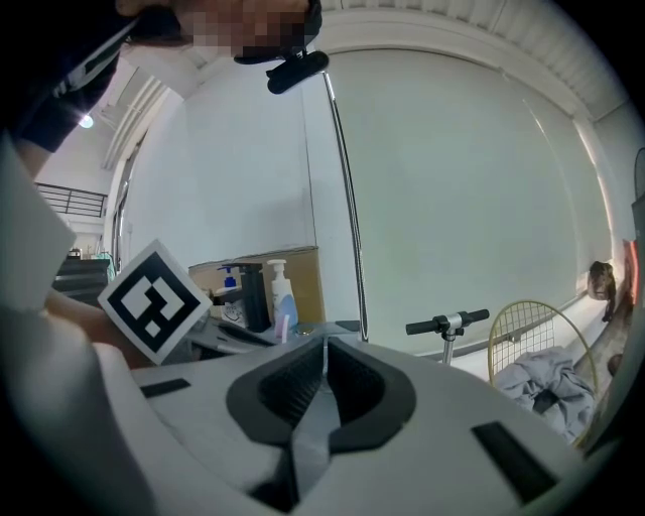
Input: Between pixel (441,200) and pixel (278,278), which is at greater depth?
1. pixel (278,278) 2. pixel (441,200)
Output: 2
Input: nearer the camera? pixel (276,283) or pixel (379,251)
1. pixel (379,251) 2. pixel (276,283)
Output: 2
Input: Is pixel (189,245) nearer to the camera than pixel (284,180), or the other way round?
1. pixel (189,245) 2. pixel (284,180)
Output: 2
